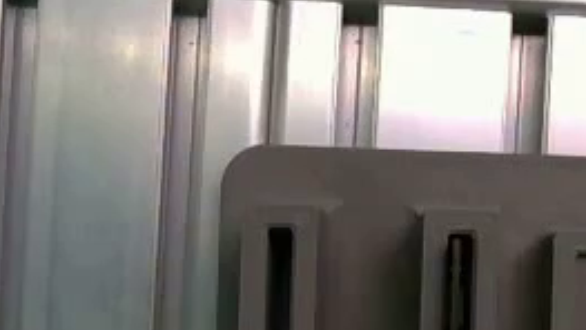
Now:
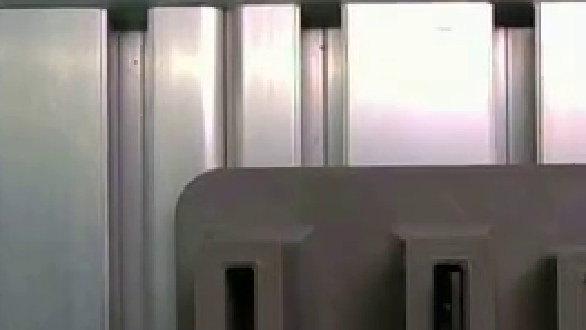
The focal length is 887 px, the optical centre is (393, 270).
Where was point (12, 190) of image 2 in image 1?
[78, 150]
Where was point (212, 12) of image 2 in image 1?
[265, 4]
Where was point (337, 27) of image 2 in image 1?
[373, 25]
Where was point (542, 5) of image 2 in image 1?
[555, 18]
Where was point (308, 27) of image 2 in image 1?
[347, 24]
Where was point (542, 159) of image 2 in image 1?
[547, 151]
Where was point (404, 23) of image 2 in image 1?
[433, 24]
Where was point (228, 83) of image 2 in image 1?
[274, 69]
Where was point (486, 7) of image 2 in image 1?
[506, 16]
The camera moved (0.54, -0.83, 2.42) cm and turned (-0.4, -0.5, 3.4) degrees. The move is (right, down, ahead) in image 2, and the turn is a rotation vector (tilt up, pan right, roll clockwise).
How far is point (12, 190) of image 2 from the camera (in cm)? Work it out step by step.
Same point in image 1: (78, 150)
Lens distortion: small
Corrected for the turn = (78, 150) rotated by (0.4, 0.5, -3.4) degrees = (80, 163)
Shift in x = 80 - 12 = 68 px
Pixels from centre = 80 - 393 = -313 px
Depth = (focal length × move right - pixels from centre × move ahead) / shift = (887 × 0.54 - (-313) × 2.42) / 68 = (478.98 - (-757.46)) / 68 = 1236.44 / 68 = 18.2 cm
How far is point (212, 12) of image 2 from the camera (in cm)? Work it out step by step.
Same point in image 1: (265, 4)
Lens distortion: small
Corrected for the turn = (265, 4) rotated by (0.4, 0.5, -3.4) degrees = (257, 5)
Shift in x = 257 - 212 = 45 px
Pixels from centre = 257 - 393 = -136 px
Depth = (focal length × move right - pixels from centre × move ahead) / shift = (887 × 0.54 - (-136) × 2.42) / 45 = (478.98 - (-329.12)) / 45 = 808.1 / 45 = 18.0 cm
